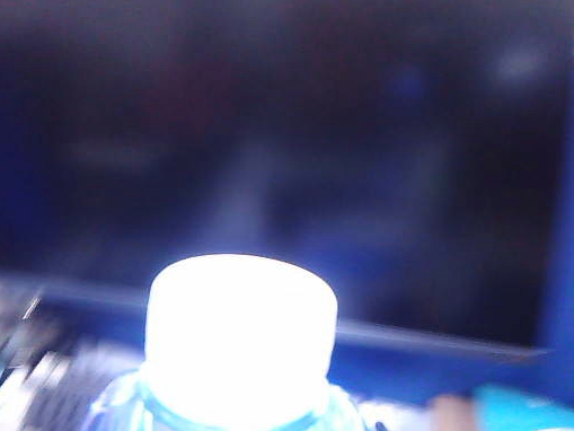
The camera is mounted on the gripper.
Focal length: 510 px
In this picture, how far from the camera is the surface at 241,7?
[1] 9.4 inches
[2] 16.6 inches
2
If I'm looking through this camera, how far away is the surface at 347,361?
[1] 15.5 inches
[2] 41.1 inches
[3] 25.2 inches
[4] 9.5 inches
3
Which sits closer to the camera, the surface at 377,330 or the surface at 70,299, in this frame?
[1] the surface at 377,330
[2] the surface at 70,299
1
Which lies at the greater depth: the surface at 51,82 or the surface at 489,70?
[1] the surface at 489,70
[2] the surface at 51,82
2
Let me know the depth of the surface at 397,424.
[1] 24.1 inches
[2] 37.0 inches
1
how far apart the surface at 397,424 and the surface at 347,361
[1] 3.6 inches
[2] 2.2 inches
1
